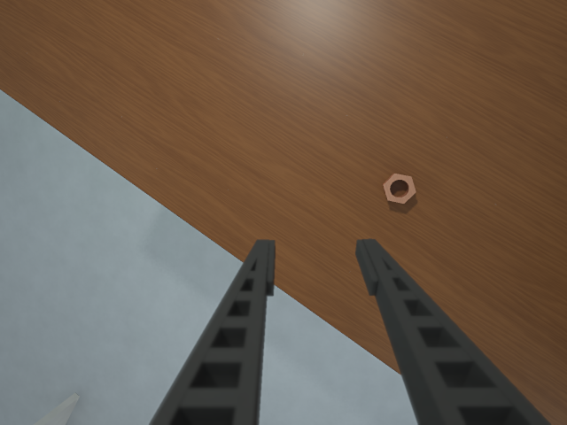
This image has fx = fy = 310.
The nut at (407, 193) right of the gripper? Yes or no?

yes

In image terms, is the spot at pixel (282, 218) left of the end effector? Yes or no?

yes

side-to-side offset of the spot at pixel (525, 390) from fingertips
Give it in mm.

219 mm right to line up with the spot at pixel (525, 390).

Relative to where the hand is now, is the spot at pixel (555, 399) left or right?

Hmm, right.

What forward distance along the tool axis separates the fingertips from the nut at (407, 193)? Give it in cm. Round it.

Estimated 17 cm.

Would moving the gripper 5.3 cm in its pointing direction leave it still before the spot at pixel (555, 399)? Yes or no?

yes

